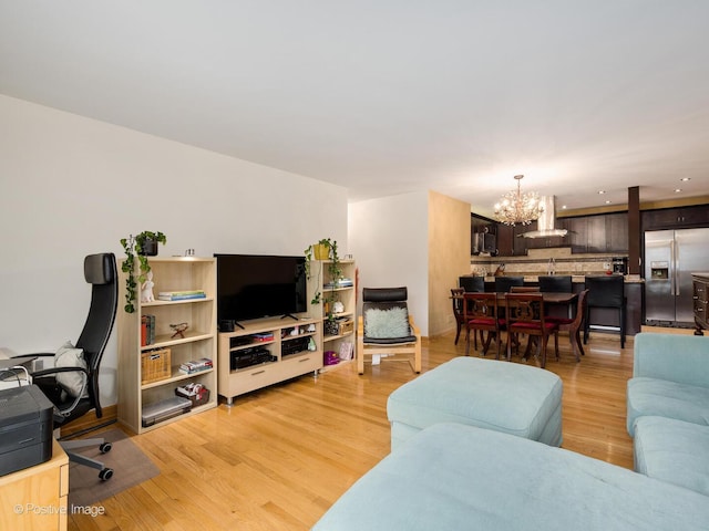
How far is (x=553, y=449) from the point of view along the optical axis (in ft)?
4.30

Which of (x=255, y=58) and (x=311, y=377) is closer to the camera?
(x=255, y=58)

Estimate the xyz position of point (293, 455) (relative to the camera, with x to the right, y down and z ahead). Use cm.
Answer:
(-40, 125, 227)

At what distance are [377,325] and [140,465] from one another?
103 inches

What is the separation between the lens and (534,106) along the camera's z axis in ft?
9.18

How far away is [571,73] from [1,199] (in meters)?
4.10

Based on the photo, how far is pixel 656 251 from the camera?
273 inches

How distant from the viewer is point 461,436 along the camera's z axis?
4.63 feet

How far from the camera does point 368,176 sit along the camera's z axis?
4.91 m

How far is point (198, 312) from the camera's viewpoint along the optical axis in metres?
3.34

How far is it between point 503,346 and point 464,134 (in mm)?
3230

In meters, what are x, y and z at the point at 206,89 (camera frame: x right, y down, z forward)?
(-1.07, -1.28, 2.49)

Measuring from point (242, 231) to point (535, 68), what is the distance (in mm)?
3181

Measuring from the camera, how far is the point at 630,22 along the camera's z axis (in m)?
1.83

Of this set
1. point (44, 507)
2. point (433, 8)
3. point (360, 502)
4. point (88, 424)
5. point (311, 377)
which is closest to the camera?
point (360, 502)

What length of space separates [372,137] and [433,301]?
3.41 metres

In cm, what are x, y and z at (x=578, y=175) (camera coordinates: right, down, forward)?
(320, -129, 493)

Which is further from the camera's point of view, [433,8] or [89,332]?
[89,332]

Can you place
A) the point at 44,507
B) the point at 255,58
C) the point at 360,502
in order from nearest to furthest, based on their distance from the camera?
the point at 360,502 → the point at 44,507 → the point at 255,58

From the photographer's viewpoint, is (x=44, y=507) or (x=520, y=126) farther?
(x=520, y=126)

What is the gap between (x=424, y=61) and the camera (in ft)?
7.14

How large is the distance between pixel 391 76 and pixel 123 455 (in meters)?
3.12

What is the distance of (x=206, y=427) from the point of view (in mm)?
2709
